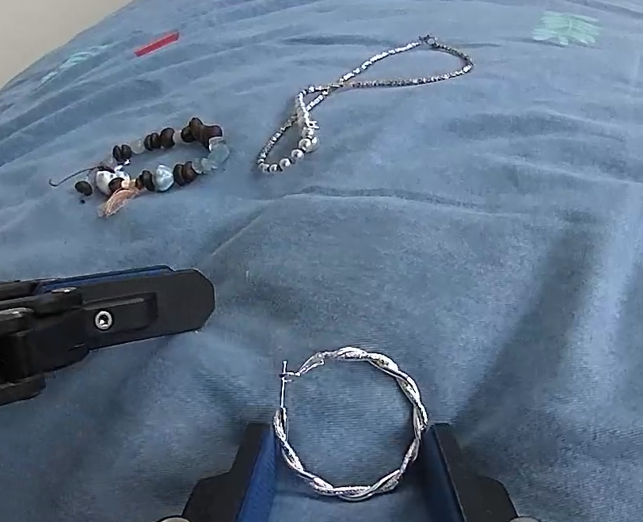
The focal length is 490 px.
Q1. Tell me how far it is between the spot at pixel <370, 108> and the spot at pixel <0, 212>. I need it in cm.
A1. 22.1 cm

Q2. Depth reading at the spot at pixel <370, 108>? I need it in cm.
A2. 22.2 cm

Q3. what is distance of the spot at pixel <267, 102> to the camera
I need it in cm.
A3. 24.6 cm

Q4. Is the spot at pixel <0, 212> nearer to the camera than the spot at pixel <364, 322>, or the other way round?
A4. the spot at pixel <364, 322>

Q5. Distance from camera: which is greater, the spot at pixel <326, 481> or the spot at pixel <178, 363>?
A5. the spot at pixel <178, 363>

